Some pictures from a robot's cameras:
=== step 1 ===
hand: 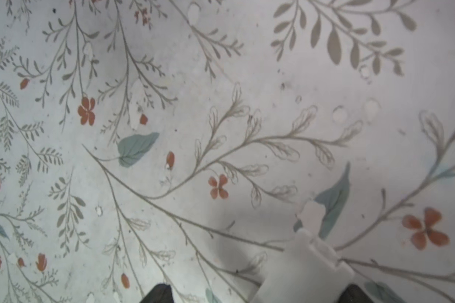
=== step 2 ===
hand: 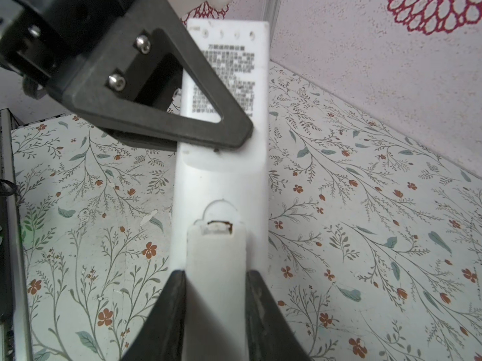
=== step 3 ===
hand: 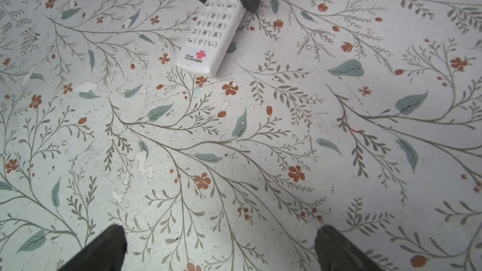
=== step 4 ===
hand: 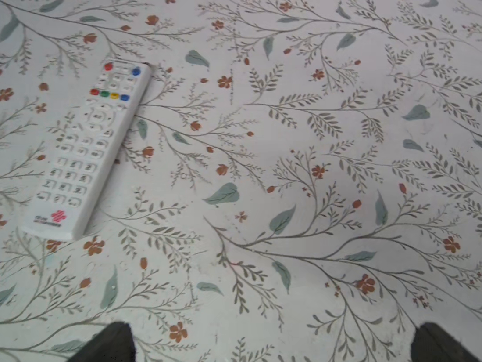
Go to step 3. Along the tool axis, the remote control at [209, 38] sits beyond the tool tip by 16.8 centimeters.
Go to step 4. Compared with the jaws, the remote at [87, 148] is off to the left.
